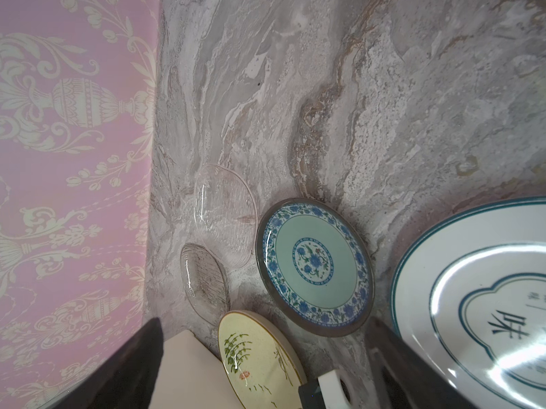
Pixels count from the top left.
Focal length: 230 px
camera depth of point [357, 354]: 266 millimetres
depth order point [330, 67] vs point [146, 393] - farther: point [330, 67]
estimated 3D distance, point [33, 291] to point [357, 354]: 671 millimetres
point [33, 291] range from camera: 493 millimetres
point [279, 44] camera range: 251 millimetres
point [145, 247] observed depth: 669 millimetres
